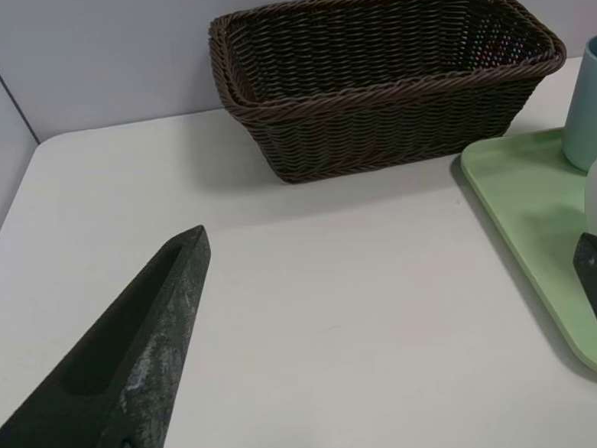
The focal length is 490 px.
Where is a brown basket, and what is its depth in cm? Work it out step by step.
Location: (355, 94)
Opposite edges: (223, 104), (564, 45)
Apparent span = sqrt((564 - 223)^2 + (104 - 45)^2) = 346 px
Actual span ≈ 28.7 cm
Distance from the camera = focal length * actual span / apparent span = 490 * 28.7 / 346 = 40.6 cm
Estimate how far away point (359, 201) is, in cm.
44.4
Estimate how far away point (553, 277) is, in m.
0.37
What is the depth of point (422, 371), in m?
0.32
